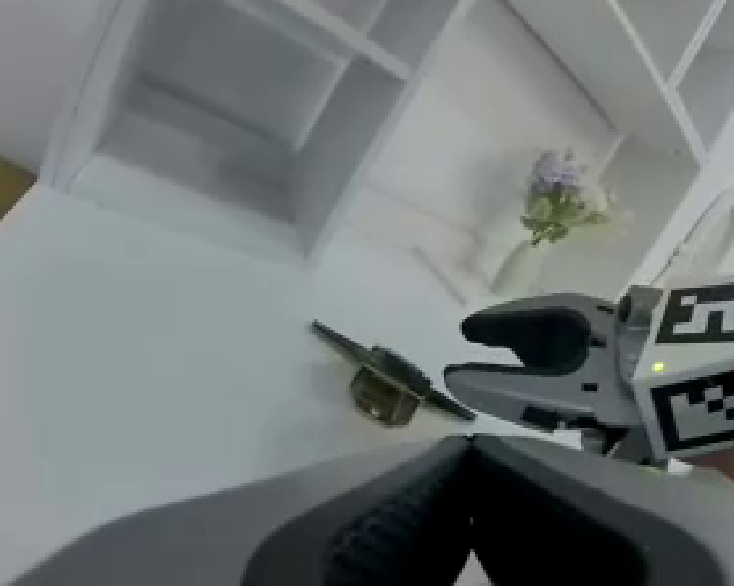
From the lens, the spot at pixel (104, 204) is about 0.37 metres away.
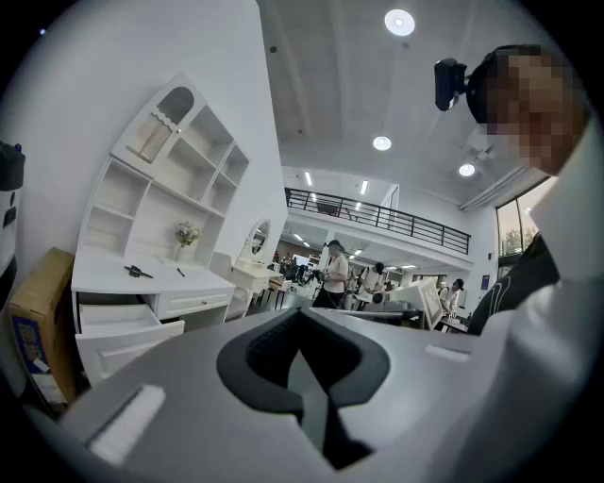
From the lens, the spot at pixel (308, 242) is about 6.54 metres away.
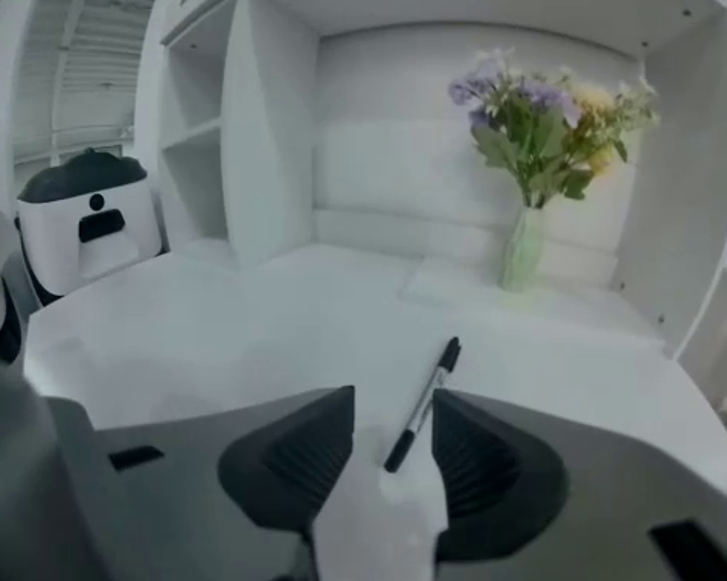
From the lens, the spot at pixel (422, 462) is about 0.13 metres away.
